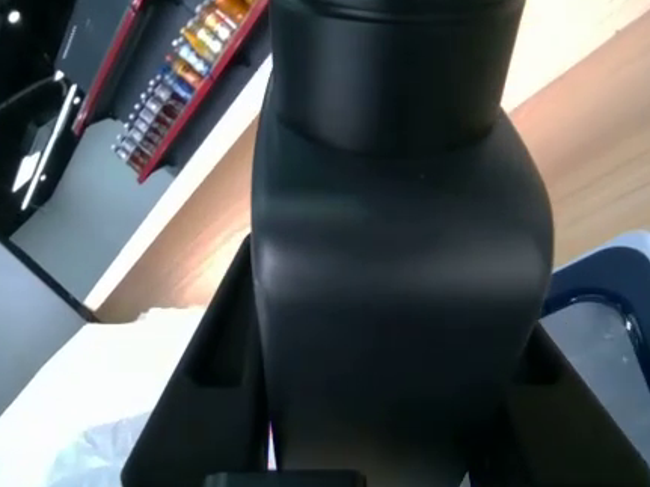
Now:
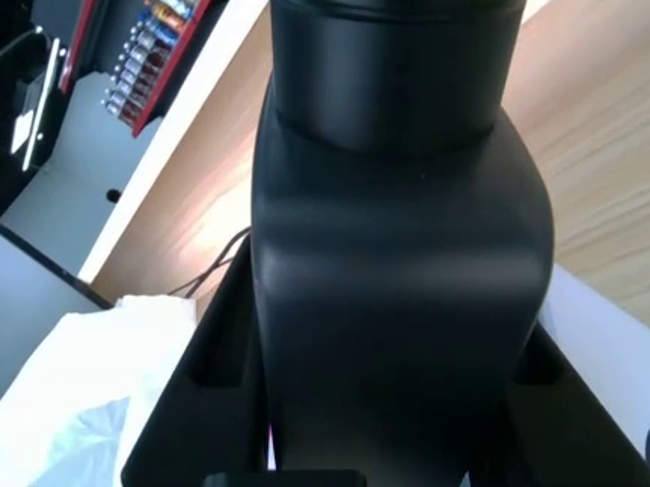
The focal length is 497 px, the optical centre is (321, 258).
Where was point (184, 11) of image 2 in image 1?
[203, 68]
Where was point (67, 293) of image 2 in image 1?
[71, 317]
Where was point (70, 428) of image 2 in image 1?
[74, 446]
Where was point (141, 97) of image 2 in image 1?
[151, 145]
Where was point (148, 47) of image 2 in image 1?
[164, 99]
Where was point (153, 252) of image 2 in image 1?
[161, 284]
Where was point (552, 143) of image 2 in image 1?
[585, 185]
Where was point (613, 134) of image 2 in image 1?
[648, 176]
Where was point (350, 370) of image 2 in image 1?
on the gripper
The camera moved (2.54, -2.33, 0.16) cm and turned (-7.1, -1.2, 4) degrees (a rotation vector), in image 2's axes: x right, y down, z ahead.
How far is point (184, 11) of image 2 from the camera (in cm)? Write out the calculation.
Same point in image 1: (203, 68)
Lens distortion: small
Corrected for the turn = (203, 68) rotated by (7.1, 1.2, -4) degrees = (192, 4)
Disparity in x = 192 - 184 = 8 px, too small to triangulate
Estimated depth ≈ 180.8 cm
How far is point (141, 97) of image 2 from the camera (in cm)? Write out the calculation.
Same point in image 1: (151, 145)
Lens distortion: small
Corrected for the turn = (151, 145) rotated by (7.1, 1.2, -4) degrees = (147, 91)
Disparity in x = 147 - 141 = 6 px, too small to triangulate
Estimated depth ≈ 209.5 cm
